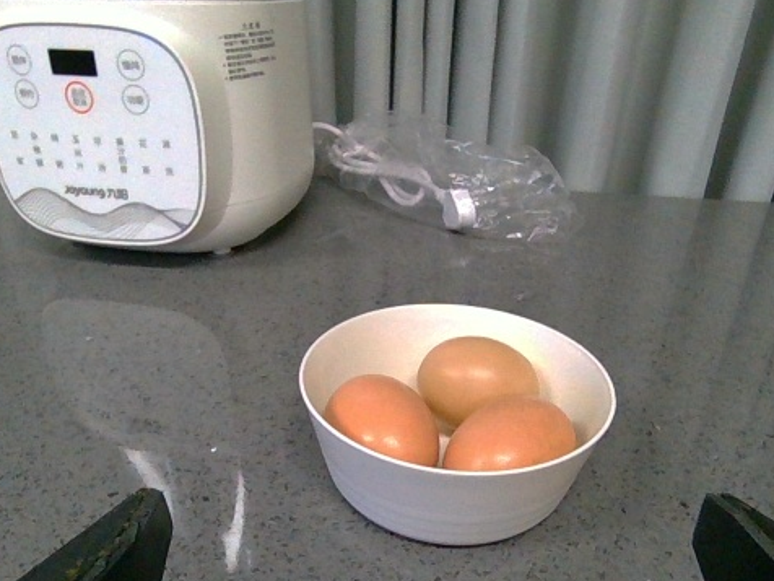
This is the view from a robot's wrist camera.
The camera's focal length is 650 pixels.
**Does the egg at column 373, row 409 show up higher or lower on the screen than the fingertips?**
The egg at column 373, row 409 is higher in the 2D image.

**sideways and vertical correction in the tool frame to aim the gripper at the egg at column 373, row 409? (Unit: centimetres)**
Aligning the claw with the egg at column 373, row 409 in gripper coordinates takes 0.7 centimetres to the left and 6.5 centimetres down.

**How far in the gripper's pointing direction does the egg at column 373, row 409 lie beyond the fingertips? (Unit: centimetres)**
12.4 centimetres or so.

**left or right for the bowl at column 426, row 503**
Right, judging by the image.

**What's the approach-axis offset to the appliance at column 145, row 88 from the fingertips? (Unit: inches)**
13.0 inches from the fingertips.

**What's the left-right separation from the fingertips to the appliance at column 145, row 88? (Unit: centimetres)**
Something like 14.0 centimetres to the left.

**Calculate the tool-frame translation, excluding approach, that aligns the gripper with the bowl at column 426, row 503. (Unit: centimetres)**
The gripper should go 1.1 centimetres to the right and 8.0 centimetres down.

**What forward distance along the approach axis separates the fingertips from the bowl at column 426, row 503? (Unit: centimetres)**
9.0 centimetres more.

